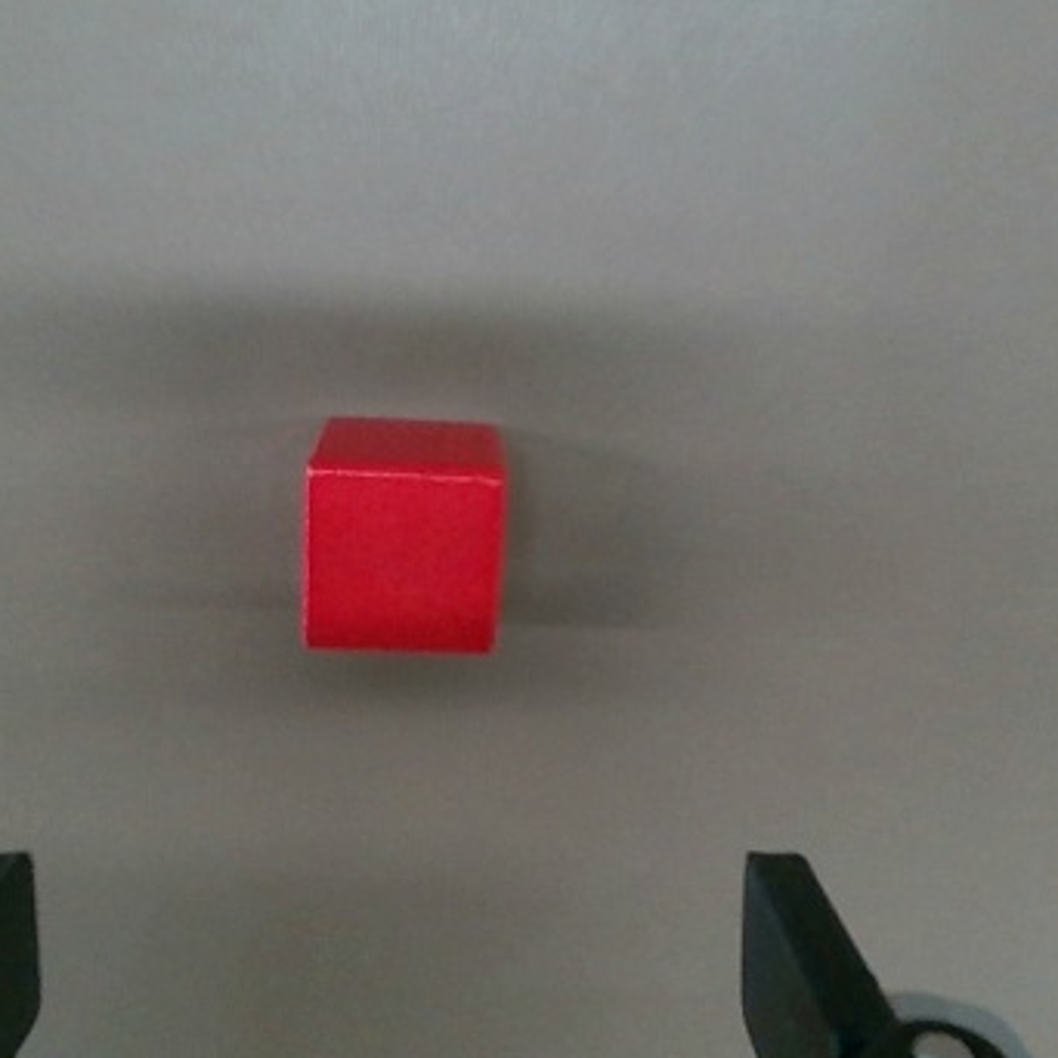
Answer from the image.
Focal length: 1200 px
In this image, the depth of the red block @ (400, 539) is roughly 293 mm.
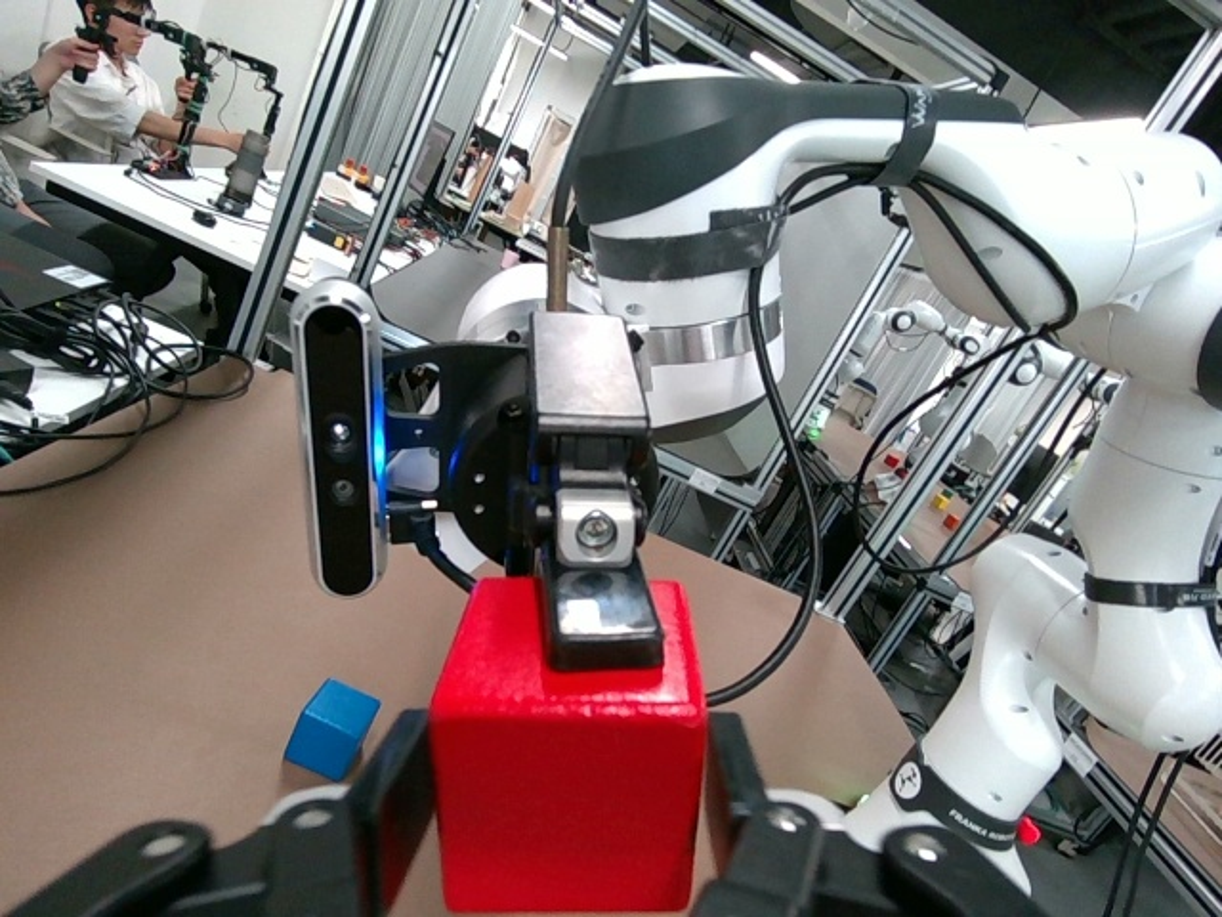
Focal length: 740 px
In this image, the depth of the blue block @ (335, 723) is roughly 578 mm.
